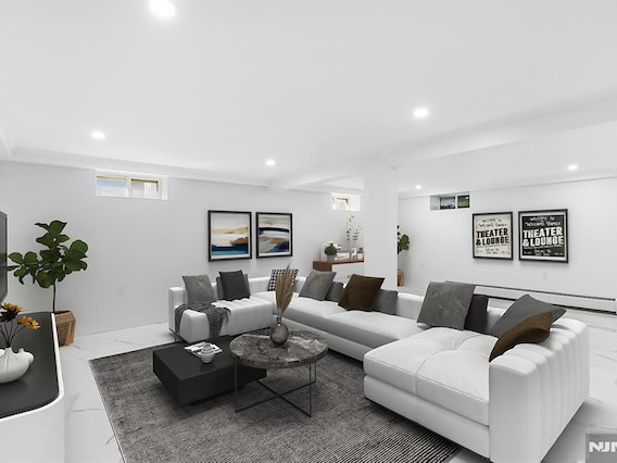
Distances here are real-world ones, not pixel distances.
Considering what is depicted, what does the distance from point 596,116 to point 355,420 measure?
3.18 meters

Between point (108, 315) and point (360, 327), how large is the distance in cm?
373

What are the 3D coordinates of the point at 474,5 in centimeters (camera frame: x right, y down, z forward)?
(83, -113, 165)

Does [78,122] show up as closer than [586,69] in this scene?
No

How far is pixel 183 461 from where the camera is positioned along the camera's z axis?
2.05 m

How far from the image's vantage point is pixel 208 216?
5815 mm

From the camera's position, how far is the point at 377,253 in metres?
4.57

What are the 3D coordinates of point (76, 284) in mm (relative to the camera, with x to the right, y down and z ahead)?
(-3242, 737, 4599)

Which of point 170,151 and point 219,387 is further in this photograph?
point 170,151

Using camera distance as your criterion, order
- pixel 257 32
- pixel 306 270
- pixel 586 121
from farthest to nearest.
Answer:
pixel 306 270 → pixel 586 121 → pixel 257 32

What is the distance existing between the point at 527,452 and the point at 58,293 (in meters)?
5.31

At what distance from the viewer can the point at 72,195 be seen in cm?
462

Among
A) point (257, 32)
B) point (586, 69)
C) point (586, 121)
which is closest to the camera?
point (257, 32)

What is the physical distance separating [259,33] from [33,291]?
4.57 m

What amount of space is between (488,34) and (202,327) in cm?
397

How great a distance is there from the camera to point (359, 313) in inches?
150

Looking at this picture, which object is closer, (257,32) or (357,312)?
(257,32)

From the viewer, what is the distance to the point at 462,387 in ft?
6.81

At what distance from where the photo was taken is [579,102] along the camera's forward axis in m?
2.82

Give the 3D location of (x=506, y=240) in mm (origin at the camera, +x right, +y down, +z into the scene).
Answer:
(4172, 196, 6951)

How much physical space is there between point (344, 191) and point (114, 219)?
15.7 ft

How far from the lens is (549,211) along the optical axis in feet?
20.9

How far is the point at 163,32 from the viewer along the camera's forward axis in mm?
1835
